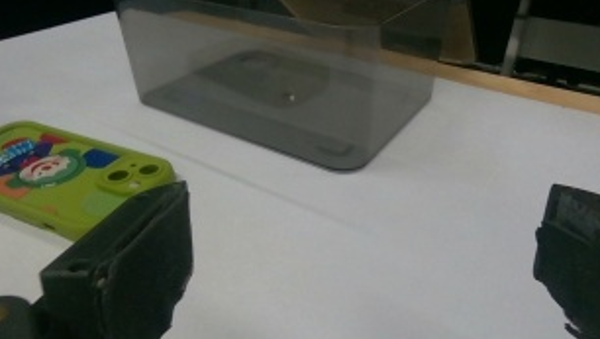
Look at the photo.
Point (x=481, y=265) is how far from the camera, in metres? 0.219 m.
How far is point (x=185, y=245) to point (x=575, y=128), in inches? 14.2 in.
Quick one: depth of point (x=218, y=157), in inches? 12.2 in.
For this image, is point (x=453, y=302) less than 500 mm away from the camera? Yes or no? Yes.
